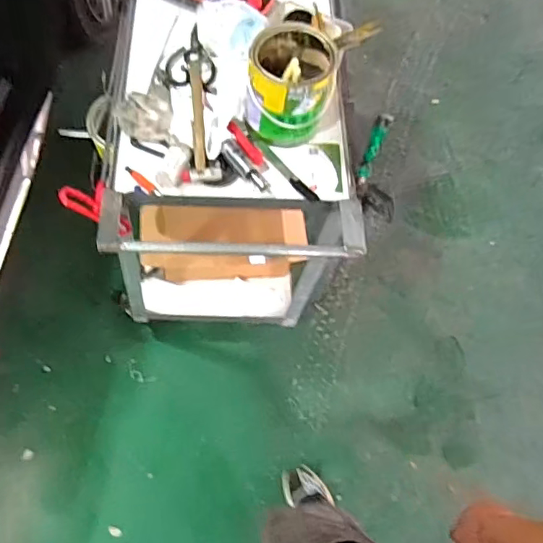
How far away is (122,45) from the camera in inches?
45.35

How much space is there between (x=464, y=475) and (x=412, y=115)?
1353 mm

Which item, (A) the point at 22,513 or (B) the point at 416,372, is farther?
(B) the point at 416,372

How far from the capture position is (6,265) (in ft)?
4.79

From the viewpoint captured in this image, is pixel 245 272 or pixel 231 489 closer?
pixel 231 489

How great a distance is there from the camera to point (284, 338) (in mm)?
1586

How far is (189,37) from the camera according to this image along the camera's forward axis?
3.784 feet

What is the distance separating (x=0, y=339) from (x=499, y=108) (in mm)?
2017

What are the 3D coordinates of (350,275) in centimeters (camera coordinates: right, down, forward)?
(24.9, 2.0, 171.9)

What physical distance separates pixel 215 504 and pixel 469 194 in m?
1.38

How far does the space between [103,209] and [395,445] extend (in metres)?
1.05

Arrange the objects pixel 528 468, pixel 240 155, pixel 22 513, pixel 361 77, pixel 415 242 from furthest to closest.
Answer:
pixel 361 77 > pixel 415 242 > pixel 528 468 > pixel 22 513 > pixel 240 155

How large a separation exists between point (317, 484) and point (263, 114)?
3.057 feet

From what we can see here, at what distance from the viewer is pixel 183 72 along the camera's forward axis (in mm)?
1112

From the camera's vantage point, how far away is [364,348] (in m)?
1.61

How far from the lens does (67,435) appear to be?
1.36 meters

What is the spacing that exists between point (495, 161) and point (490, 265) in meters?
0.43

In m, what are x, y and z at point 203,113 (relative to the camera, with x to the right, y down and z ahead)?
(-0.141, -0.315, 1.058)

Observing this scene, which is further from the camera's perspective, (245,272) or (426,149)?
(426,149)

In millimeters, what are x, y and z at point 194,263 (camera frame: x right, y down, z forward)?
(-229, -21, 1487)

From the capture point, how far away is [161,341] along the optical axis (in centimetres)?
154.9

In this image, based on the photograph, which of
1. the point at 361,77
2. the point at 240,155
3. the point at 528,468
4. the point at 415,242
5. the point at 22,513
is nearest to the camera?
the point at 240,155

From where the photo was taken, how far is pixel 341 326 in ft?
5.36
